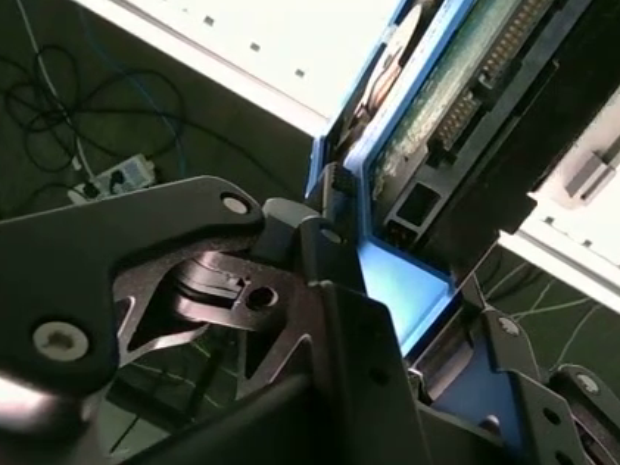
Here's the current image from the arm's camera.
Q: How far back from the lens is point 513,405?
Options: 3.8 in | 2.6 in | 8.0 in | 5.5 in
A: 3.8 in
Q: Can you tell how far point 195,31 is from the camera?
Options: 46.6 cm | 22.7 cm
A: 46.6 cm
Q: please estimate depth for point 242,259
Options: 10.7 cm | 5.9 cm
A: 10.7 cm
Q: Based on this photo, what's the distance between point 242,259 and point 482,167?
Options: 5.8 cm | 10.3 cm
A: 5.8 cm
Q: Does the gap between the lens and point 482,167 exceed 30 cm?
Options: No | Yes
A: No
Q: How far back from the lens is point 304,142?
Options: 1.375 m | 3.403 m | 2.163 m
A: 1.375 m
